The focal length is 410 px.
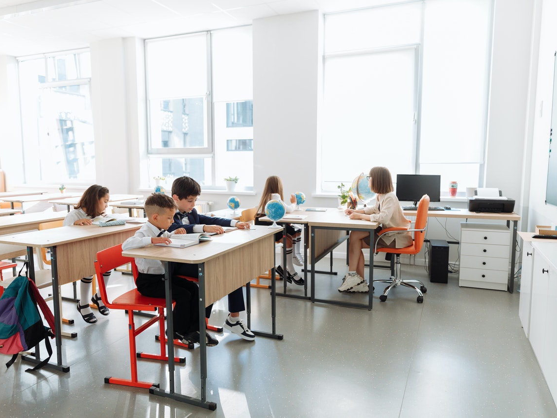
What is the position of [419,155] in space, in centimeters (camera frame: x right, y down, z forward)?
(175, -67, 514)

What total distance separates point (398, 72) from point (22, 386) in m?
4.94

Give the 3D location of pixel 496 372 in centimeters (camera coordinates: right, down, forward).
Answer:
(128, 96, 244)

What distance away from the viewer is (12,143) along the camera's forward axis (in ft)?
24.9

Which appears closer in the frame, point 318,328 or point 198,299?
point 198,299

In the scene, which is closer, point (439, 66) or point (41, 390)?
point (41, 390)

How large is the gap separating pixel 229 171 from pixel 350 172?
6.13ft

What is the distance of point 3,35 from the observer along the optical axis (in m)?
6.22

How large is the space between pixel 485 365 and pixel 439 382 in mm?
419

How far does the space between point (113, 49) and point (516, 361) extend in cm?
658

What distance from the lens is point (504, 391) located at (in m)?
2.23

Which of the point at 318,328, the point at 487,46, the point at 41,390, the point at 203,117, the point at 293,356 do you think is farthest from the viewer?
the point at 203,117

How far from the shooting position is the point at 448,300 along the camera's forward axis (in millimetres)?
3740

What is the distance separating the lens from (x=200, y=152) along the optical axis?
6.33m

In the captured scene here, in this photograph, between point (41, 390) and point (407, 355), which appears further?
point (407, 355)

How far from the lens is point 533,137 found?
14.2ft

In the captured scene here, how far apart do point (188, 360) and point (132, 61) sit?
5.33 metres

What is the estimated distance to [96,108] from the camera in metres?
6.73

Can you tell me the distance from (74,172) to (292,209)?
16.5ft

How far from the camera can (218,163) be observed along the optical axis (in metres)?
6.28

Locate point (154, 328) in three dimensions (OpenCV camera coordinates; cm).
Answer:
(-92, 89, 299)

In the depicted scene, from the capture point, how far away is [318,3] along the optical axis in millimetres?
4969

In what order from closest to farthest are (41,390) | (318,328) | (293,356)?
(41,390) < (293,356) < (318,328)
